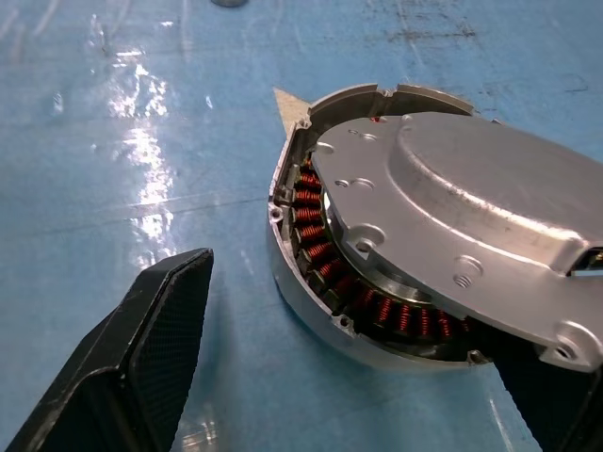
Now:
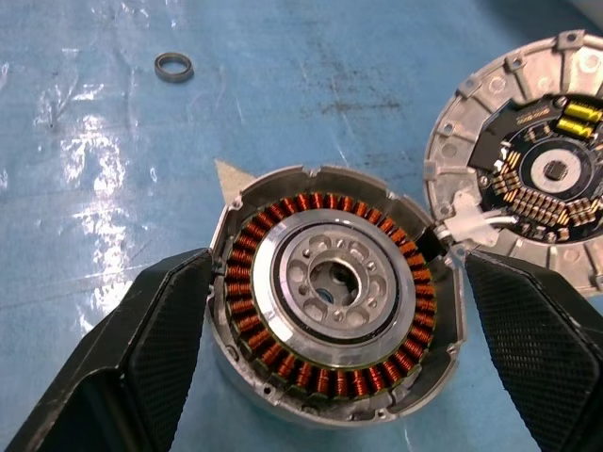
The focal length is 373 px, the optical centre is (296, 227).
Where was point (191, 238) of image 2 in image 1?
[251, 168]
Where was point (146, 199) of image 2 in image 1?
[202, 126]
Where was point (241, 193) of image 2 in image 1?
[310, 111]
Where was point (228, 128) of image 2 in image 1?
[287, 55]
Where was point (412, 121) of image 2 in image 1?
[490, 53]
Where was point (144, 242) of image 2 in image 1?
[201, 170]
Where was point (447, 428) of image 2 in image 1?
hidden
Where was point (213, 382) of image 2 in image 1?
[276, 317]
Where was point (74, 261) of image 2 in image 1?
[131, 187]
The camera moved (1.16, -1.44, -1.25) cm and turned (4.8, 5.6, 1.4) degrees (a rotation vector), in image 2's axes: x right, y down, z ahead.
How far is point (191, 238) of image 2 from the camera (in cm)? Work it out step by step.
Same point in image 1: (251, 168)
Lens distortion: small
Without the rotation = (251, 168) rotated by (-4.8, -5.6, -1.4) degrees = (213, 201)
Parallax in y = 201 - 238 = -37 px
Pixels from centre = 201 - 227 = -26 px
Depth = (focal length * move down - pixels from centre * move ahead) / parallax = (373 * (-1.44) - (-26) * (-1.25)) / (-37) = (-537.12 - 32.5) / (-37) = -569.62 / (-37) = 15.4 cm
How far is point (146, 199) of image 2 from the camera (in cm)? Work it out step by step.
Same point in image 1: (202, 126)
Lens distortion: small
Without the rotation = (202, 126) rotated by (-4.8, -5.6, -1.4) degrees = (162, 159)
Parallax in y = 159 - 199 = -40 px
Pixels from centre = 159 - 227 = -68 px
Depth = (focal length * move down - pixels from centre * move ahead) / parallax = (373 * (-1.44) - (-68) * (-1.25)) / (-40) = (-537.12 - 85) / (-40) = -622.12 / (-40) = 15.6 cm
